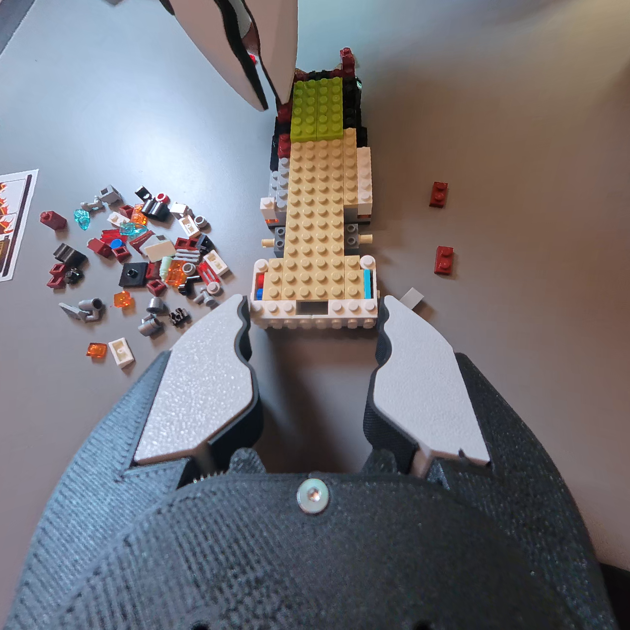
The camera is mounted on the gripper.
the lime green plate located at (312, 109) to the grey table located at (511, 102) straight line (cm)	13.7
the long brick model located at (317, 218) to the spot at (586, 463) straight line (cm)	17.1
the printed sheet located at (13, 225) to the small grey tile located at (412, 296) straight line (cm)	28.7
